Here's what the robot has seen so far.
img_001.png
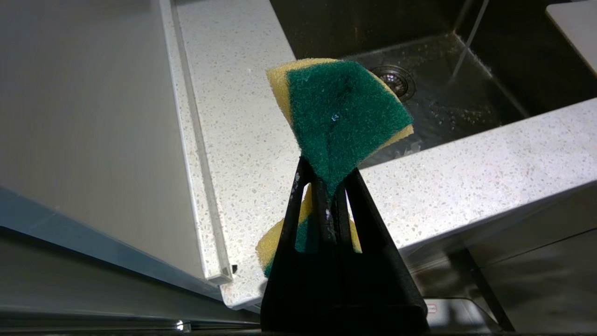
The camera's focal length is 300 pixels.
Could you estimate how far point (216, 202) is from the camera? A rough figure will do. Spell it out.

Thirty-four centimetres

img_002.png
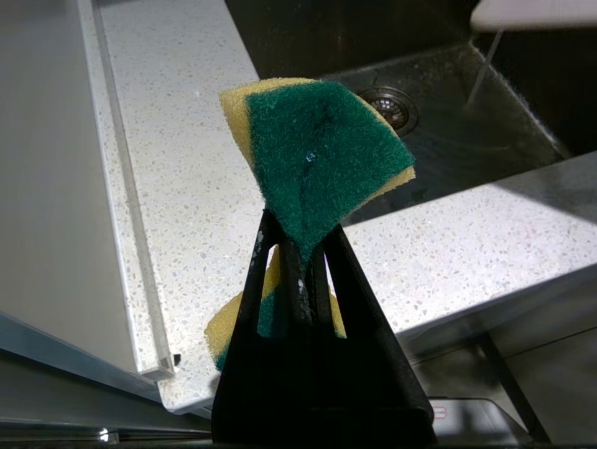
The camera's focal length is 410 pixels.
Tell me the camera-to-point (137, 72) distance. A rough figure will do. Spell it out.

Forty-four centimetres

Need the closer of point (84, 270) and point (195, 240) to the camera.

Point (84, 270)

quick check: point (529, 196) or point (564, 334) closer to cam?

Point (529, 196)

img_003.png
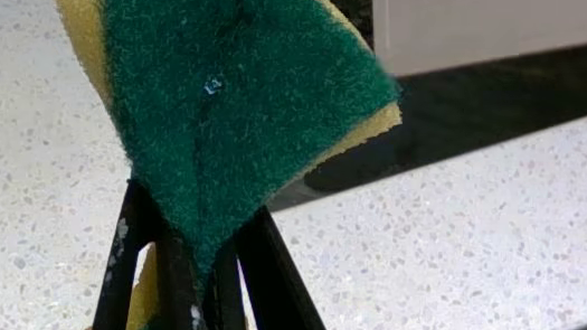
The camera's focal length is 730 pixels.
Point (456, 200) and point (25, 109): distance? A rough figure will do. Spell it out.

Twenty-two centimetres

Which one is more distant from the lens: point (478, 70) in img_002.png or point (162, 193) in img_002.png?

Point (478, 70) in img_002.png

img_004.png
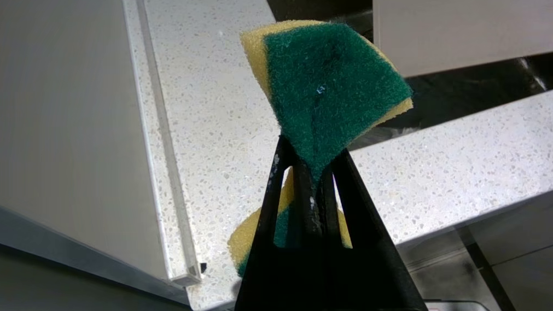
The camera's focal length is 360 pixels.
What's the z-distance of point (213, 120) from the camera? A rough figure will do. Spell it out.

Thirty-eight centimetres

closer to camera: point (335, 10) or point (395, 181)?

Point (395, 181)

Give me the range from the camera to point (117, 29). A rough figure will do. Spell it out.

Forty centimetres

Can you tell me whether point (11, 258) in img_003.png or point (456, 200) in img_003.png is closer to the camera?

Point (11, 258) in img_003.png

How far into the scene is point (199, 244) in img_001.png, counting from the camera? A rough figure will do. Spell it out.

Thirty-one centimetres

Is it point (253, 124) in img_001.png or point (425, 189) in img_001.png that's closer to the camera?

Point (425, 189) in img_001.png

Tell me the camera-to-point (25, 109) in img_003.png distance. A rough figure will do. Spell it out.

Thirty-seven centimetres

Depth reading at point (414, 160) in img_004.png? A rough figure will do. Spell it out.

Thirty-four centimetres

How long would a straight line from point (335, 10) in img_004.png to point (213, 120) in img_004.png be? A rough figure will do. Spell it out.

Forty-seven centimetres

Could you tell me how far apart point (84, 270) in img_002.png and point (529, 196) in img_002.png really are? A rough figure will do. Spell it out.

Thirty-seven centimetres

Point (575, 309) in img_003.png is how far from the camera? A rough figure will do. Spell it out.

Thirty-six centimetres

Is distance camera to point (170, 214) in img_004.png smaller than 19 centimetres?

No

